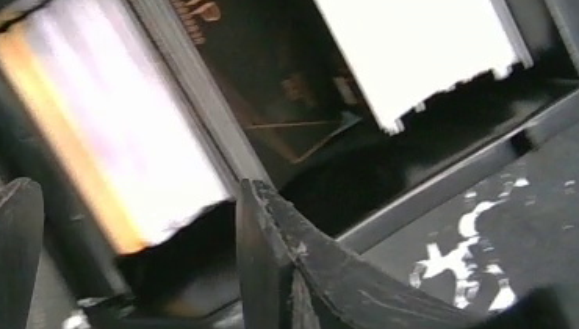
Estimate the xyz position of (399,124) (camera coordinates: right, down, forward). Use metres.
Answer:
(0.034, -0.013, 0.224)

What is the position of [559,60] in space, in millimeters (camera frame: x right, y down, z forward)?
(80, -32, 219)

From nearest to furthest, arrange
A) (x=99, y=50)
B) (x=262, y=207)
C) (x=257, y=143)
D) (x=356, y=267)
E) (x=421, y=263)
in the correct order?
(x=356, y=267), (x=262, y=207), (x=99, y=50), (x=257, y=143), (x=421, y=263)

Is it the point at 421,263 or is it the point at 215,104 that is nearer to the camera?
the point at 215,104

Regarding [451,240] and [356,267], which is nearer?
[356,267]

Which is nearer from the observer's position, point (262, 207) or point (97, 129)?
point (262, 207)

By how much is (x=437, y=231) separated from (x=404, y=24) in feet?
0.371

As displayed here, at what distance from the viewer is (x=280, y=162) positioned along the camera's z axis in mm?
245

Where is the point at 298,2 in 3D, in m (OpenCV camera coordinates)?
(0.002, -0.054, 0.226)

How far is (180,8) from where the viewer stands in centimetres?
21.9

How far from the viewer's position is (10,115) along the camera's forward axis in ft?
0.659

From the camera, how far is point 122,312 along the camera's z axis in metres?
0.215

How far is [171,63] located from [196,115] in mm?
19

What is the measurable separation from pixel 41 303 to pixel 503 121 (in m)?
0.179

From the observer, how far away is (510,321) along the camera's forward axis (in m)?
0.043

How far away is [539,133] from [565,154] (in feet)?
0.349

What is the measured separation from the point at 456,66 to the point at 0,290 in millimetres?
161

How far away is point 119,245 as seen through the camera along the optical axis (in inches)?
8.74

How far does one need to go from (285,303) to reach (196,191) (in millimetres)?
138

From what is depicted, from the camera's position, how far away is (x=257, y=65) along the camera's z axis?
0.782 feet

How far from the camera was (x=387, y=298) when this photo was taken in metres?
0.083

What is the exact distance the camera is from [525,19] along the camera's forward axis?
0.724 feet

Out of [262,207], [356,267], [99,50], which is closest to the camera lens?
[356,267]
